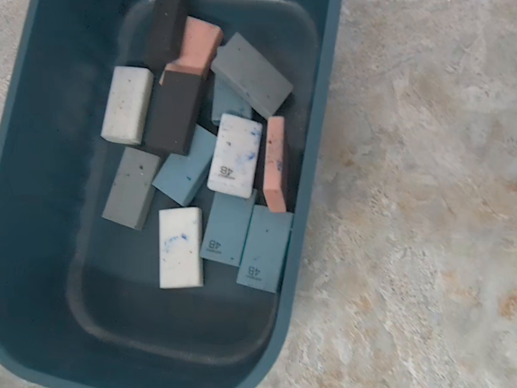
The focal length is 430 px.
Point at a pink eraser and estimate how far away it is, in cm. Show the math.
Pixel: (202, 36)
Edges: (185, 72), (207, 22)
Span in the image = √((207 - 185)² + (72 - 22)²) = 55 px
Physical span ≈ 3.3 cm
Depth = focal length · physical span / span in the image = 430 · 3.3 / 55 = 25.8 cm
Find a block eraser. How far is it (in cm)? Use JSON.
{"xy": [241, 65], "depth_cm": 25.0}
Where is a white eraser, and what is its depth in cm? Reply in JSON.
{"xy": [177, 220], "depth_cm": 25.6}
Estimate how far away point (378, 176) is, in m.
0.26
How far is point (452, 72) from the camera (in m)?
0.26
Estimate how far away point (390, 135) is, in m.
0.26
